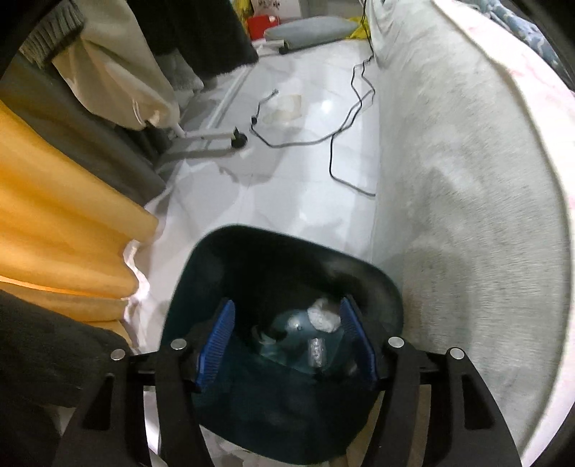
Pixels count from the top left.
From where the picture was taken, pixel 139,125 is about 33 centimetres away.
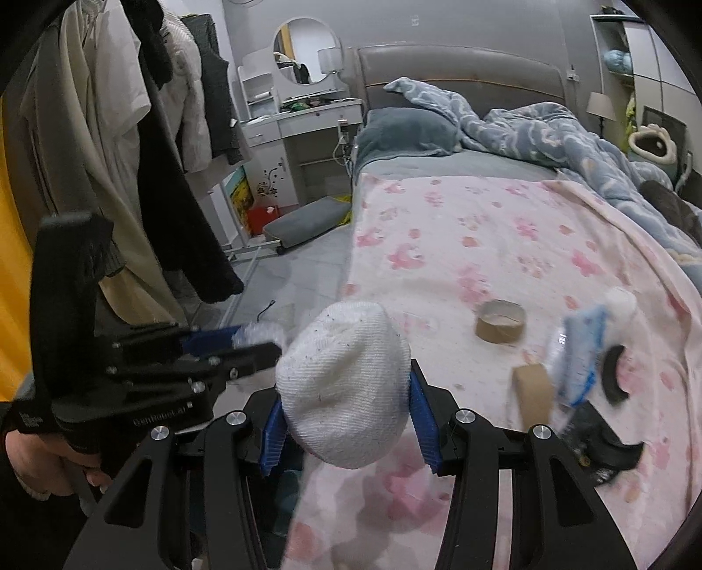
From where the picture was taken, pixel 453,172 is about 62 centimetres away.
